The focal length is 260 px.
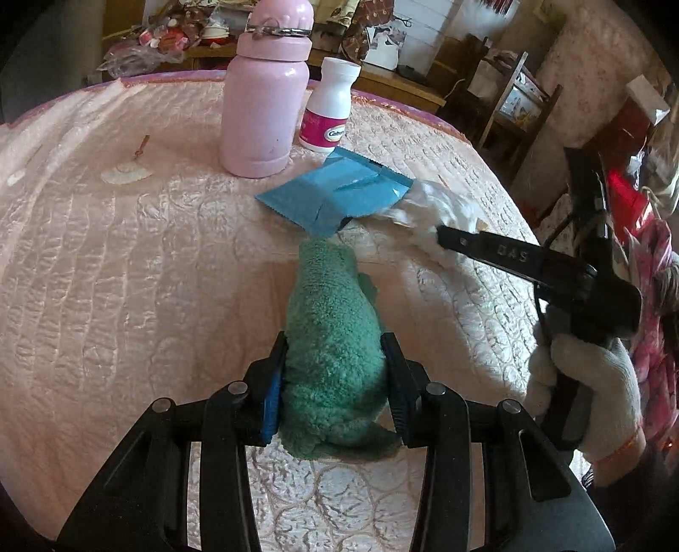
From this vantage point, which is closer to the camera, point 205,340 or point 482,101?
point 205,340

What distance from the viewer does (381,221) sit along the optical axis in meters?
0.231

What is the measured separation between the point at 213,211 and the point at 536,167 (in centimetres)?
170.3

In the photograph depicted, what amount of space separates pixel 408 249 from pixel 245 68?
0.199m

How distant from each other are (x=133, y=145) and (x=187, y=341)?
0.256 meters

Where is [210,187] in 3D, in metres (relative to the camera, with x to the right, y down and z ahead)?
(-0.109, -0.077, 0.197)

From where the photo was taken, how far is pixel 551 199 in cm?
115.4

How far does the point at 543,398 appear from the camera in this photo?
0.121m

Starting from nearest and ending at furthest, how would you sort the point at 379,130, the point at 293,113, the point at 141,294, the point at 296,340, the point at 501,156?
the point at 296,340 → the point at 141,294 → the point at 293,113 → the point at 379,130 → the point at 501,156

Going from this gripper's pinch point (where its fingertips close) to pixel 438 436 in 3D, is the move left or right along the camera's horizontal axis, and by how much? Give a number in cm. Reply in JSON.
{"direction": "right", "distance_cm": 2.7}

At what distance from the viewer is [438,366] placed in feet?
0.542

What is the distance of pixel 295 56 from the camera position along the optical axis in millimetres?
137

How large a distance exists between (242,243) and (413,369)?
5.56 inches

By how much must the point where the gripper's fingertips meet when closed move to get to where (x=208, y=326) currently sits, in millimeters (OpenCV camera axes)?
(-75, -6, 7)

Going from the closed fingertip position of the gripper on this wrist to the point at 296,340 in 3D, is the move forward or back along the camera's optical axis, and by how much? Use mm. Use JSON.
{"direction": "back", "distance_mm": 27}

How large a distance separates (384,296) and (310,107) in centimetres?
20.8

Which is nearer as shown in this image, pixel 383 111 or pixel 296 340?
pixel 296 340

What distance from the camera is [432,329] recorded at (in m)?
0.181

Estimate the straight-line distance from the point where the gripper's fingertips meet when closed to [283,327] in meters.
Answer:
0.038

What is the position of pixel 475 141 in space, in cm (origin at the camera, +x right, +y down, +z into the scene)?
(71.0, -68.9, 106.4)

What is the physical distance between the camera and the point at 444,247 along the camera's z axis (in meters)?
0.202

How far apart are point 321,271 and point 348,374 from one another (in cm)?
5.7

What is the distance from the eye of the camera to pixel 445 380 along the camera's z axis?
0.160 m

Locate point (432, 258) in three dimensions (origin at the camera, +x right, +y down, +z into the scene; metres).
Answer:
(0.085, -0.016, 0.221)

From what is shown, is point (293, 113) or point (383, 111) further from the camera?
point (383, 111)

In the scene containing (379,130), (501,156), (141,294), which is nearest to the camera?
(141,294)

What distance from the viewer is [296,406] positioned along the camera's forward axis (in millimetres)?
81
